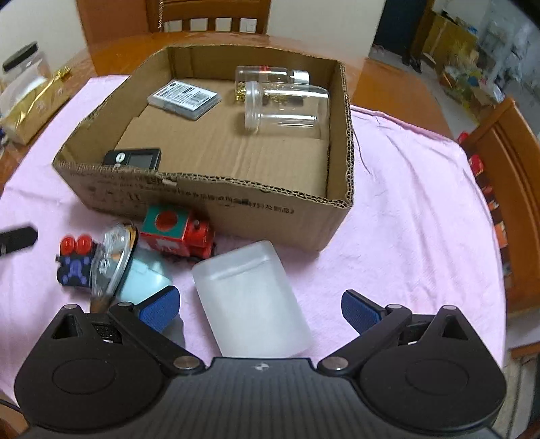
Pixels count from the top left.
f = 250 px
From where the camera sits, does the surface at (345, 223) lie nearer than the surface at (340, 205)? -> Nope.
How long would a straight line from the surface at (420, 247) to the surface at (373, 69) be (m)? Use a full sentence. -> The distance separating the surface at (420, 247) and the surface at (373, 69) is roughly 0.417 m.
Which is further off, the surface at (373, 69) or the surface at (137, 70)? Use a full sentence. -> Comparing how far the surface at (373, 69) and the surface at (137, 70) are from the camera, the farther is the surface at (373, 69).
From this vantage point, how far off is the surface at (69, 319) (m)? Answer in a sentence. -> The camera's distance to the surface at (69, 319) comes out to 0.067 m.
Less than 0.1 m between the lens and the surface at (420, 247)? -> Nope.
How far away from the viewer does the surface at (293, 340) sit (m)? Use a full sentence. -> From the look of it, the surface at (293, 340) is 0.153 m from the camera.
